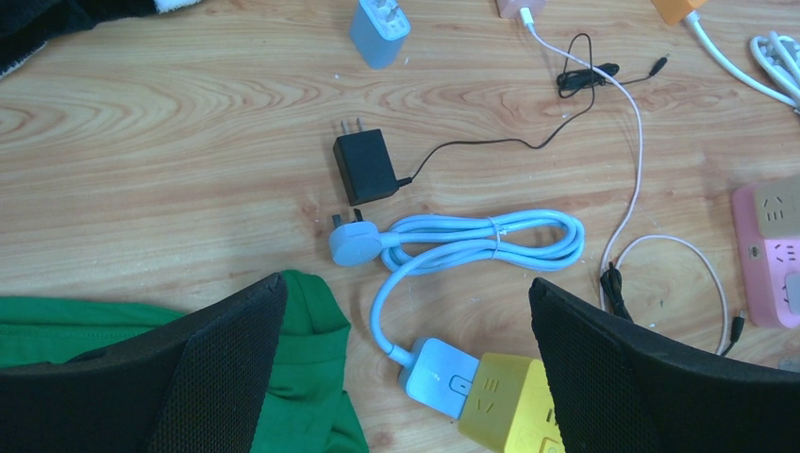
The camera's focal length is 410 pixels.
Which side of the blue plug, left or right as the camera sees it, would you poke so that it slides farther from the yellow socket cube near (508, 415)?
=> Right
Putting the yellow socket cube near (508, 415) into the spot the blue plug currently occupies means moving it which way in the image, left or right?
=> Left
